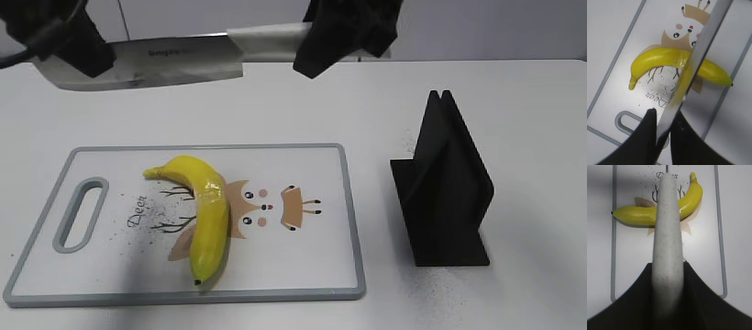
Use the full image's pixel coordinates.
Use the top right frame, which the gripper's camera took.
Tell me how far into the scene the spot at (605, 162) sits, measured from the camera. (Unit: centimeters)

6.3 cm

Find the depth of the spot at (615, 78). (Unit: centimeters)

33.3 cm

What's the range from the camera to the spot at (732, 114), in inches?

13.3 in

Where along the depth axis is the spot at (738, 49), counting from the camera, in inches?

13.1 in

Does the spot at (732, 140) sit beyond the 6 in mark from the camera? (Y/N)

Y

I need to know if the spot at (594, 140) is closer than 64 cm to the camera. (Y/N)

Y

